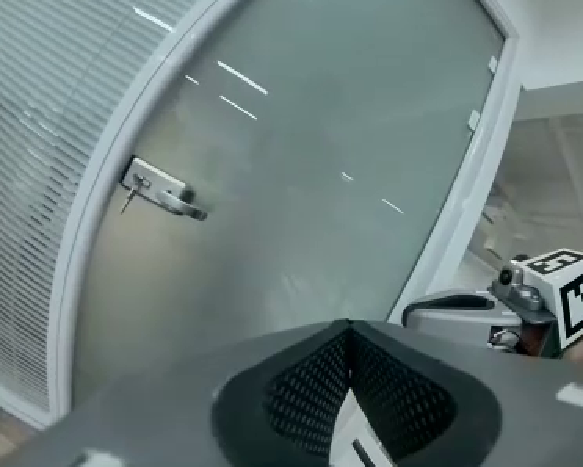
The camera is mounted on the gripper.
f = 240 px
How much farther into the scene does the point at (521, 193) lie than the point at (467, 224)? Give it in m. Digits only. 2.217
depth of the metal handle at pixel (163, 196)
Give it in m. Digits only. 0.525
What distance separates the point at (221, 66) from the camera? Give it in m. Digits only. 0.489
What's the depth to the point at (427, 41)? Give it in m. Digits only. 0.552
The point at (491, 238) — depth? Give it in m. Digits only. 2.889
